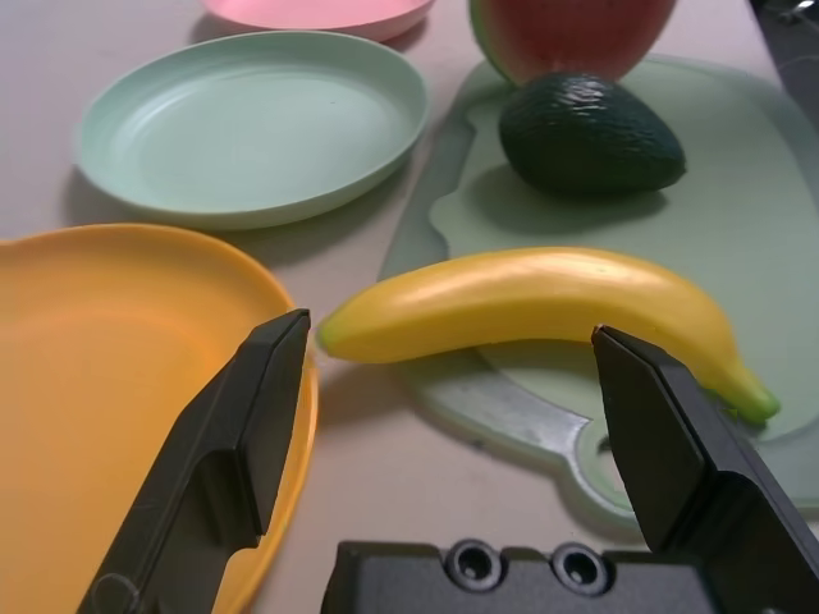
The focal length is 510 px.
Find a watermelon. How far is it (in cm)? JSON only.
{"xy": [530, 39], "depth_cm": 28.9}
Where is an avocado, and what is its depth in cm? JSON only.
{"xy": [579, 134], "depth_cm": 22.3}
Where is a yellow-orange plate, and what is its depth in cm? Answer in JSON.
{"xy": [123, 316], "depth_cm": 20.3}
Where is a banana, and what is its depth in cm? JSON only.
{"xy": [532, 293], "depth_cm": 17.3}
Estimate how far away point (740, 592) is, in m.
0.076
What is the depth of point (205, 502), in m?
0.078
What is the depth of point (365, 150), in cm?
28.5
